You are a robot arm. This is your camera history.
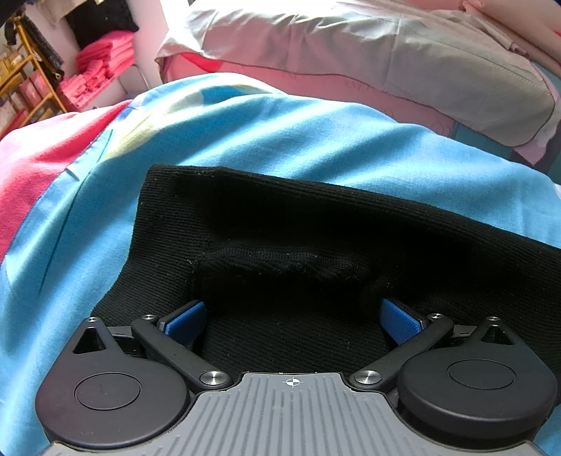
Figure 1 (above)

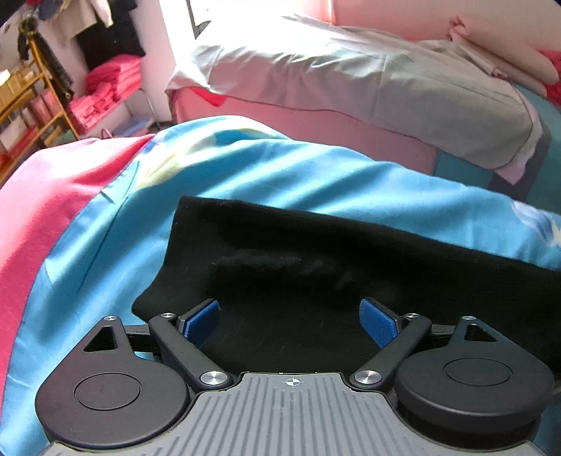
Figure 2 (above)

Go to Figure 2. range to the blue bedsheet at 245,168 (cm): 29.8
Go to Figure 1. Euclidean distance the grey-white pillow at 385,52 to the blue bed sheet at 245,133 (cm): 46.7
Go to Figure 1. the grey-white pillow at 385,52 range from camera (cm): 44.3
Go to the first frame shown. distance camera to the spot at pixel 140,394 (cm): 5.0
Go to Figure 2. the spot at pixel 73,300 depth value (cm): 20.5
